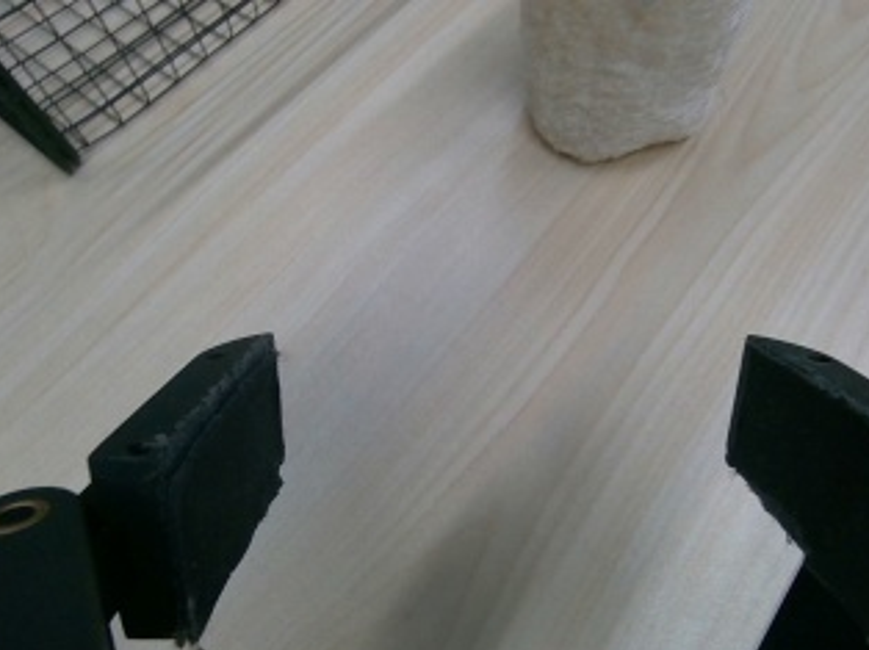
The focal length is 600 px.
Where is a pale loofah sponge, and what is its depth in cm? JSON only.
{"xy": [626, 56], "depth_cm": 15.8}
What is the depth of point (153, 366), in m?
0.18
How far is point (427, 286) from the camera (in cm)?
18.3
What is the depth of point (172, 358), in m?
0.18
